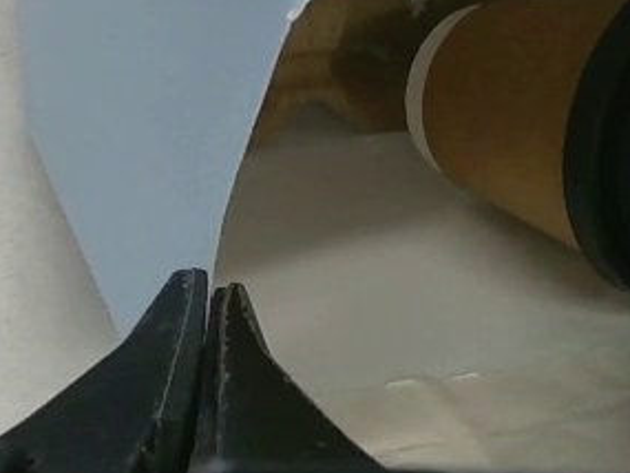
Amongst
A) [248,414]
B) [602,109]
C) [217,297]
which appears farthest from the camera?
[602,109]

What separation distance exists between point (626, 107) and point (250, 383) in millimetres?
155

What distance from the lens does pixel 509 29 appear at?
0.855ft

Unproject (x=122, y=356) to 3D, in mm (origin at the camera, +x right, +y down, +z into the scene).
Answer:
(-23, 14, 104)

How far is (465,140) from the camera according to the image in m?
0.28

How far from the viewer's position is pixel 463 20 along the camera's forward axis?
0.29 metres

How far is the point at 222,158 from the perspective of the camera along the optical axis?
0.14 meters

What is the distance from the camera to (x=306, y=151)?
35.0cm

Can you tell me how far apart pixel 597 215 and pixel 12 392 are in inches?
9.22

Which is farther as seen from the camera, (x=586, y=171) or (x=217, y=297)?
(x=586, y=171)

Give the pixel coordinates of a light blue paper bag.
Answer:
[135, 34]

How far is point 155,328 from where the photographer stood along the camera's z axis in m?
0.12

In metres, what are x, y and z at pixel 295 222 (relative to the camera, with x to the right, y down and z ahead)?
(-0.008, -0.006, 0.334)

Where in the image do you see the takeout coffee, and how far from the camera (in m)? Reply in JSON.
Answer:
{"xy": [509, 111], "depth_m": 0.251}

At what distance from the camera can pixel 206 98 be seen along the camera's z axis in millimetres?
138

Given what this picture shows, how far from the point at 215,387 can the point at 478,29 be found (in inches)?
8.26

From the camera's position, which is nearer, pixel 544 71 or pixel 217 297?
pixel 217 297

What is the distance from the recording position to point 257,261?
32.6 centimetres

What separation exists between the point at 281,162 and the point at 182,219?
196 mm
